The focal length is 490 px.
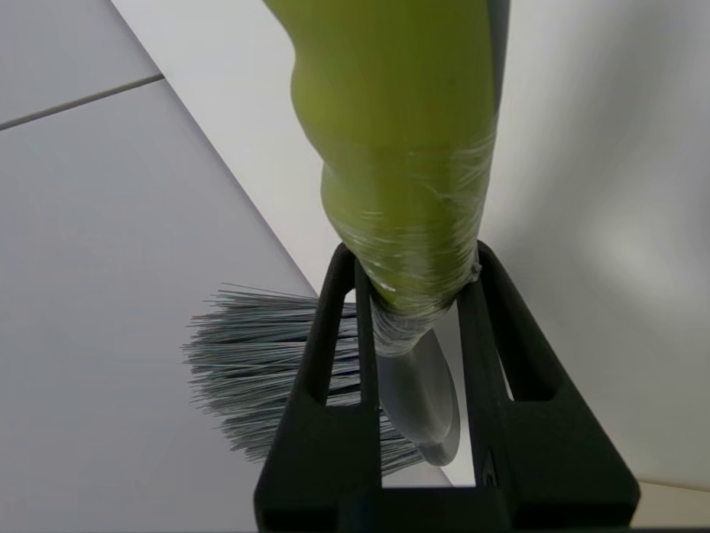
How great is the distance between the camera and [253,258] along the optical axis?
12.62 inches

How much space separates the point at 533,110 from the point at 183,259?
0.224 metres

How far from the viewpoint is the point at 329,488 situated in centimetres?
6.8

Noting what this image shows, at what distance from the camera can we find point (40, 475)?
247 mm

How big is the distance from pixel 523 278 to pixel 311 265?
152 millimetres

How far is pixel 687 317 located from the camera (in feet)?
0.494

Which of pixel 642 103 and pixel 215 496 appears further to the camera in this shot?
pixel 215 496

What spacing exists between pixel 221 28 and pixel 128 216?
0.120 metres

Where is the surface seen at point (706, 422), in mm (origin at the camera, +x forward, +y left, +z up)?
(165, -123, -55)

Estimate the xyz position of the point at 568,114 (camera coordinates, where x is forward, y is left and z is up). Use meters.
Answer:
(0.147, -0.065, 0.046)

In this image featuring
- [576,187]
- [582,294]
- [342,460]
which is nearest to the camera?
[342,460]

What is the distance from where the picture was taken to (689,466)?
17.9 cm

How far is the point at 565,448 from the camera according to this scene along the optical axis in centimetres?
7.0

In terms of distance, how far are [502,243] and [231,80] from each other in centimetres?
17.7

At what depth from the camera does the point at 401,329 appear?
12.6 cm

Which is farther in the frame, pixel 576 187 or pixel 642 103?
pixel 576 187

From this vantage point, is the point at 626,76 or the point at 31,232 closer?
the point at 626,76

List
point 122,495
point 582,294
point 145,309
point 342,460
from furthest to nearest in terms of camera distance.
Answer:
point 145,309 → point 122,495 → point 582,294 → point 342,460

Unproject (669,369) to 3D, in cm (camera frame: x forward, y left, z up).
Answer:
(16.5, -11.0, -3.6)

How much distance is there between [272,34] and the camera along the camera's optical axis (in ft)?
0.758

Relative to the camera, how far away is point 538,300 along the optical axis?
19.5 centimetres

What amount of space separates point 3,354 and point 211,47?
193 millimetres

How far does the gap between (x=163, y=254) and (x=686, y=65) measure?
0.890 ft
